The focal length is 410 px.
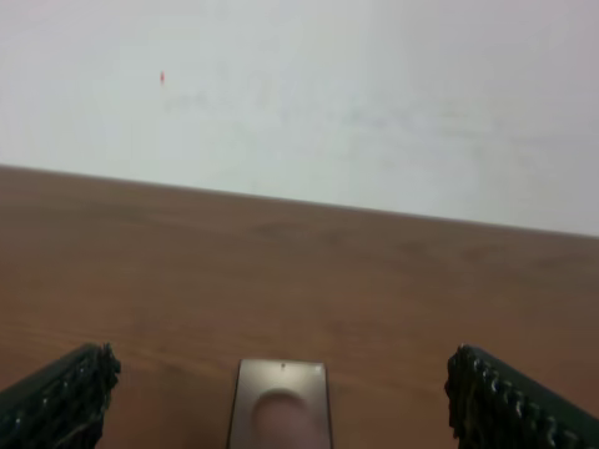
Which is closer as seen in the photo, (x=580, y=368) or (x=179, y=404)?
(x=179, y=404)

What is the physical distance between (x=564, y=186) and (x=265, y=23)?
513 mm

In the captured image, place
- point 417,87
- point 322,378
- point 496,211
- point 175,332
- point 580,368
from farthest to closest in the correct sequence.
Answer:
point 496,211
point 417,87
point 580,368
point 175,332
point 322,378

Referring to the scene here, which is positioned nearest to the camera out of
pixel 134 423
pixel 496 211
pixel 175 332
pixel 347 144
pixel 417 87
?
pixel 134 423

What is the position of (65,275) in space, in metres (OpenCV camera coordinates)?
(-0.255, 0.055, 0.428)

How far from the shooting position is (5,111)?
0.58 meters

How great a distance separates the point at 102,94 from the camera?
0.57 metres

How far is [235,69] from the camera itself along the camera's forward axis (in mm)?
556

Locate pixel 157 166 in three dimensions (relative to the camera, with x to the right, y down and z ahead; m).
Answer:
(-0.222, -0.091, 0.625)

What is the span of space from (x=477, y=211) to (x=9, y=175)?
73.9cm

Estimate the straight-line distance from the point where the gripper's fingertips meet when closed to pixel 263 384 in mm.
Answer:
258

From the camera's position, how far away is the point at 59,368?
0.08 meters

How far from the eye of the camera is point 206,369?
34.8cm

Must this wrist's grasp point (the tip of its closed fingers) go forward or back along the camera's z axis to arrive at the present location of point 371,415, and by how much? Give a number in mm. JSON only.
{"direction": "forward", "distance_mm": 237}

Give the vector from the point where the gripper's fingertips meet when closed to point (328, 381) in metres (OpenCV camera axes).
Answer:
(0.030, 0.103, 0.260)

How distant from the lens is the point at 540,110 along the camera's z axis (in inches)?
22.99

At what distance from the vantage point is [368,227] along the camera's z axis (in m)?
0.61

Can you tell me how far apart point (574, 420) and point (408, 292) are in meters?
0.43

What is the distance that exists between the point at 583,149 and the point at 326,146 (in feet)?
1.24

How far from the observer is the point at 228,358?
0.36 metres

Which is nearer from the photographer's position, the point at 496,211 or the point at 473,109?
the point at 473,109

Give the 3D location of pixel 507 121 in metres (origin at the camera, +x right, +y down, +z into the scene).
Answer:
(0.298, -0.148, 0.592)

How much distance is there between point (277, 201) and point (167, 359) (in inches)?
13.35

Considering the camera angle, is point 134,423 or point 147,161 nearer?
point 134,423

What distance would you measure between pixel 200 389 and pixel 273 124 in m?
0.39

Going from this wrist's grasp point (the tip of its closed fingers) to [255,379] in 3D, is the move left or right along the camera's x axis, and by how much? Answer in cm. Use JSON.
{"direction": "left", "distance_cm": 3.2}

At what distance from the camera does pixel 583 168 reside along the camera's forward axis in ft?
2.06
